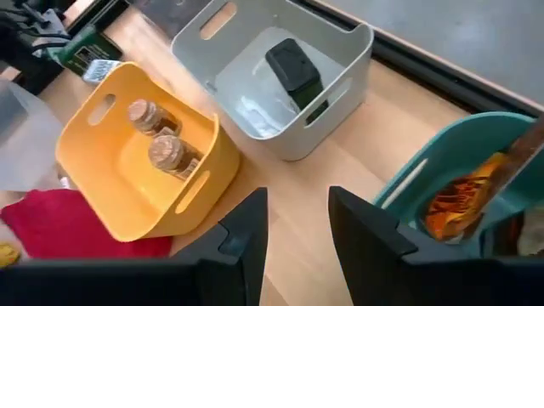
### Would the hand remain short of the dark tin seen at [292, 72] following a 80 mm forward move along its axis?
yes

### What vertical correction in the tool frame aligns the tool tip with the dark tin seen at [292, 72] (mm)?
up by 37 mm

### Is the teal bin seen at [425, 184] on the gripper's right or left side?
right

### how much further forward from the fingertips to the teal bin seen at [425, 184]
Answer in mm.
107 mm

